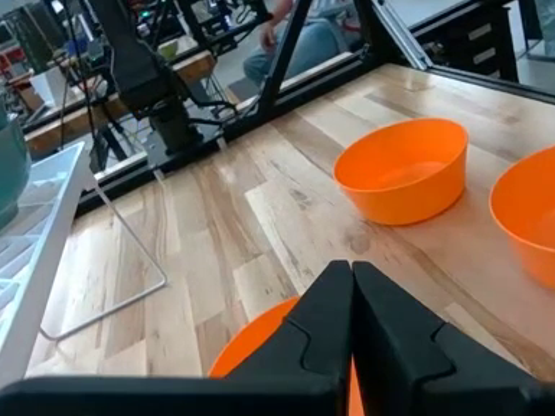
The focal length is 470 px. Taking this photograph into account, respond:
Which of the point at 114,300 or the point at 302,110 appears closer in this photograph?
the point at 114,300

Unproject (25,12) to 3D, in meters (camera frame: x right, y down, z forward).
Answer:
(-1.528, -1.194, 2.943)

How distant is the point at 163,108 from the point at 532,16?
2381mm

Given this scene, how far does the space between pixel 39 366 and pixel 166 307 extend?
0.13 m

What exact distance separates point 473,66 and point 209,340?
681 mm

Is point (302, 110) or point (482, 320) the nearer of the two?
point (482, 320)

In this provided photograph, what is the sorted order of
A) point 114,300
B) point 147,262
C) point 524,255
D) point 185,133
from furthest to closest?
point 185,133 > point 147,262 > point 114,300 > point 524,255

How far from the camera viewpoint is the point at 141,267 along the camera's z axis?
526 mm

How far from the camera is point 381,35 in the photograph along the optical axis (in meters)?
0.75

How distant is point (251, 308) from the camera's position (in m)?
0.39

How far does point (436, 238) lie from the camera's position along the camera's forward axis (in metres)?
0.36

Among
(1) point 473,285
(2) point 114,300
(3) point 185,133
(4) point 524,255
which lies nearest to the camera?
(4) point 524,255

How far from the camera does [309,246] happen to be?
0.42m

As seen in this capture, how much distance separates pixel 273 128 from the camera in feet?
2.39

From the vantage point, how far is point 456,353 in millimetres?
63

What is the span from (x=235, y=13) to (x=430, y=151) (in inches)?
75.54

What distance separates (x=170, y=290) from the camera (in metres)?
0.46

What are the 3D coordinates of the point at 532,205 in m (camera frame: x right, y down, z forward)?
(0.185, -0.002, 0.324)

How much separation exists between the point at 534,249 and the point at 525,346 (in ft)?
0.18

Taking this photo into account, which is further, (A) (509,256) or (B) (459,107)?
(B) (459,107)

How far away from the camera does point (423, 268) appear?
0.34 m

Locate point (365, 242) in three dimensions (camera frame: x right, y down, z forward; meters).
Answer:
(0.076, 0.030, 0.396)

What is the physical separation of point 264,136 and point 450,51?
0.36 m
